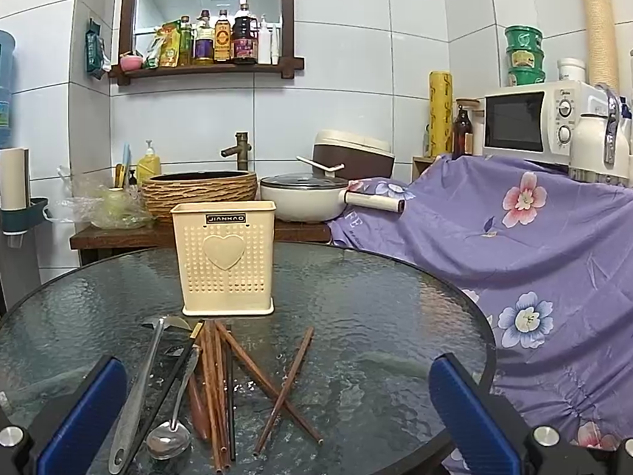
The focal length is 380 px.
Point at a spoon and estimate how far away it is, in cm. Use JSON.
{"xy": [166, 441], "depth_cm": 27.0}
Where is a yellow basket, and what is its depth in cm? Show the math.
Pixel: (223, 243)
Edges: (178, 259), (272, 257)
Span in pixels = sqrt((272 - 178)^2 + (259 - 257)^2) = 94 px
True span: about 13.3 cm
Depth = focal length * true span / span in pixels = 380 * 13.3 / 94 = 53.8 cm
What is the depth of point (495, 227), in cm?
92.3
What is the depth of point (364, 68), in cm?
144.4
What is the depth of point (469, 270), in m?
0.840
